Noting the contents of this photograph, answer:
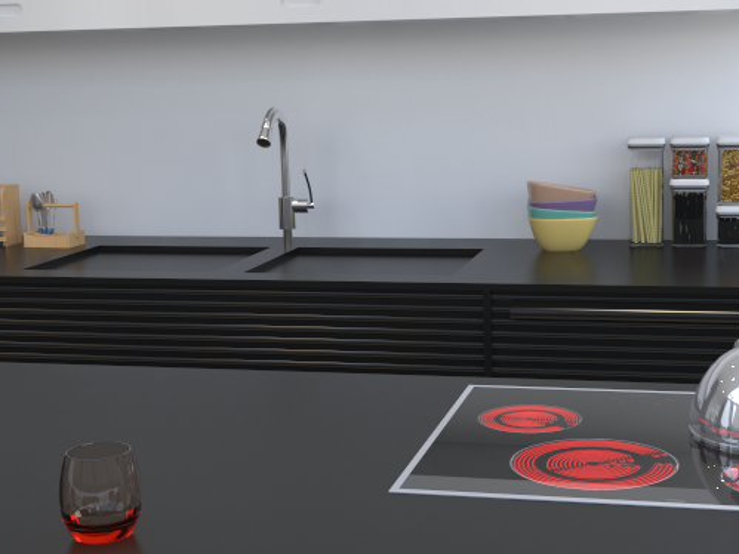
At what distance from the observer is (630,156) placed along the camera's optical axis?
12.3 ft

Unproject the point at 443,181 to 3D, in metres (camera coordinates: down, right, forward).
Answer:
(-0.30, 0.23, 4.07)

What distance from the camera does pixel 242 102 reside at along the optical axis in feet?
13.8

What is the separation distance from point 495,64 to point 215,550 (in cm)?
268

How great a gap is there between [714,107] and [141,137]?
5.98 ft

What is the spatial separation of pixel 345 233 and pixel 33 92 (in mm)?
1158

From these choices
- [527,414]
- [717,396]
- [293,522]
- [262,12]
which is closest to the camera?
[293,522]

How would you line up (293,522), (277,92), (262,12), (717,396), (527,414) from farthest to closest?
1. (277,92)
2. (262,12)
3. (527,414)
4. (717,396)
5. (293,522)

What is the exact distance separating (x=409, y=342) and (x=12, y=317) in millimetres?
1114

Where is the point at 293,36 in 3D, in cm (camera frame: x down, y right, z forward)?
(-76, -24, 412)

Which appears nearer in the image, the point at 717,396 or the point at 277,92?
the point at 717,396

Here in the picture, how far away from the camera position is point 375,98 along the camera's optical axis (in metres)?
4.08

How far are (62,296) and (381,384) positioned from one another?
155 centimetres

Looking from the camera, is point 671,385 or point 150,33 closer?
point 671,385

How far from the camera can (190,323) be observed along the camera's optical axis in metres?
3.48

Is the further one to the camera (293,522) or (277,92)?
(277,92)

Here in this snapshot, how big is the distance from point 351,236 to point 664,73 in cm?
109

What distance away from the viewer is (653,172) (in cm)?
374

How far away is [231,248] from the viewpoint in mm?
4032

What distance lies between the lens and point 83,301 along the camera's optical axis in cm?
355

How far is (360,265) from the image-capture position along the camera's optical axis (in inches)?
146

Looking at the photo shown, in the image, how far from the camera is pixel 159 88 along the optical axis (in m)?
4.26

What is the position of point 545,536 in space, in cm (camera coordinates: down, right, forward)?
(30, 21, 153)
